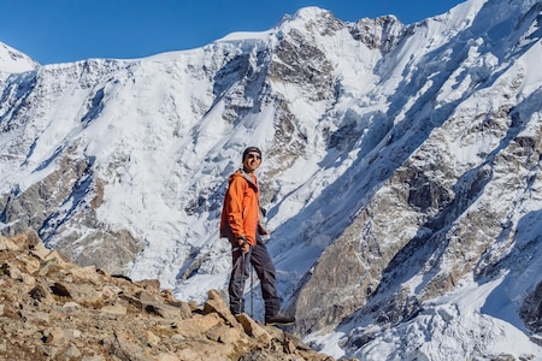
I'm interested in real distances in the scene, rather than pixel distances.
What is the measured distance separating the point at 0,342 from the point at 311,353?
6.09m

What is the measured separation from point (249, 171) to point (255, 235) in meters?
1.20

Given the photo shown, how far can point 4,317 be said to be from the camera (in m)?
10.7

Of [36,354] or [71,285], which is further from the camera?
[71,285]

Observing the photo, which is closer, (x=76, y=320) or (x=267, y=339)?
(x=76, y=320)

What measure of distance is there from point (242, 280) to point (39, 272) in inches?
141

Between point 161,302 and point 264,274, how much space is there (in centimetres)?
206

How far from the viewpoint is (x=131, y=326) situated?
11619 mm

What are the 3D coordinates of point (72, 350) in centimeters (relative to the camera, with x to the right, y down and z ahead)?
(-247, 212, 984)

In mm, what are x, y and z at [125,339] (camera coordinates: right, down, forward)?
(-1936, 2129, 10567)

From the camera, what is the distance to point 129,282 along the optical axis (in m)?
16.4

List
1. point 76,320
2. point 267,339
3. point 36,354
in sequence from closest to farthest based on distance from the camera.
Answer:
point 36,354
point 76,320
point 267,339

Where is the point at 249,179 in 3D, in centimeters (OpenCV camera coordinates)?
(-38, -1, 1436)

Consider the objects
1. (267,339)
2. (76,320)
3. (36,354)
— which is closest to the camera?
(36,354)

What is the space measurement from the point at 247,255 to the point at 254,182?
135 centimetres

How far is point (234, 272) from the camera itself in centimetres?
1408

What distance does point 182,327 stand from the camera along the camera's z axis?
12.2m

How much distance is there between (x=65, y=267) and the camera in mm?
14752

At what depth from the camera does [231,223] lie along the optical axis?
46.2 feet

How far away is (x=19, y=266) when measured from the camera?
13449 millimetres

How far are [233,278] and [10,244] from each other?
14.0 feet

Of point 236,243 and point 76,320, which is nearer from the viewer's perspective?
point 76,320

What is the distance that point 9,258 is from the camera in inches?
541
